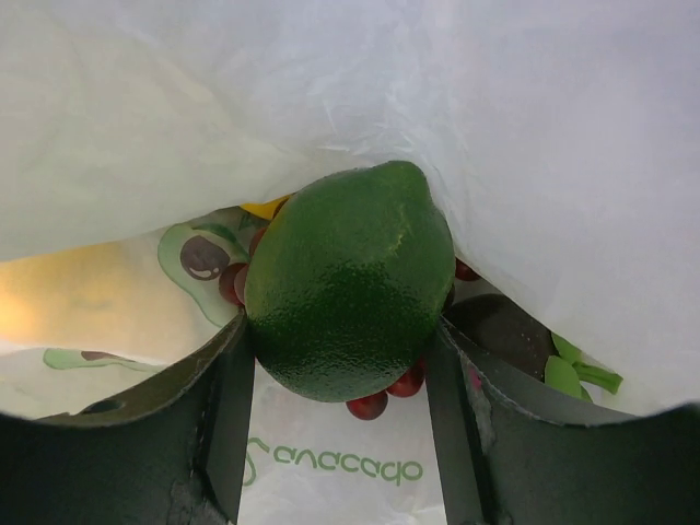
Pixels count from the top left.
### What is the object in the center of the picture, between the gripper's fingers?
It is a rounded, dark green fruit with a small pointed tip, like a lime or an avocado.

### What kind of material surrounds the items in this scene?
A white printed plastic bag

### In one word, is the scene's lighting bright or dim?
Dim

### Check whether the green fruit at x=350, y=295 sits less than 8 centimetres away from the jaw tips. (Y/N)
Y.

